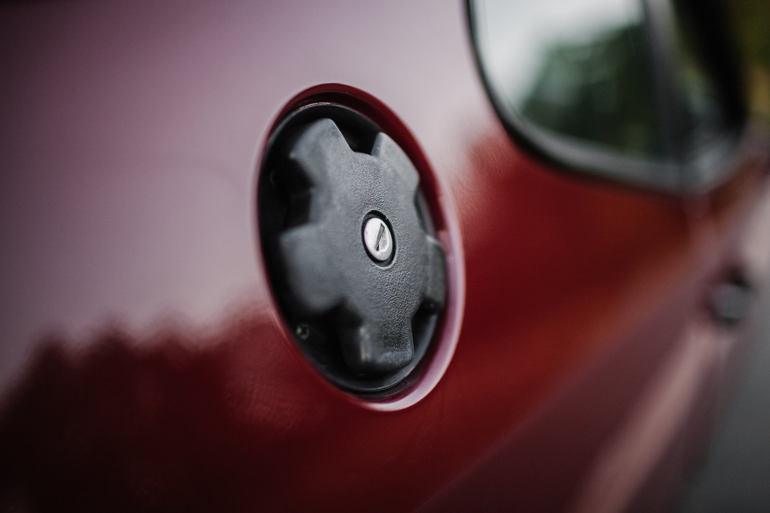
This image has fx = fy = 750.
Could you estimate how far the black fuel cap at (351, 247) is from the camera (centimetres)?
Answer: roughly 32.2 cm
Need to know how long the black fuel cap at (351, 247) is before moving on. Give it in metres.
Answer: roughly 0.128 m
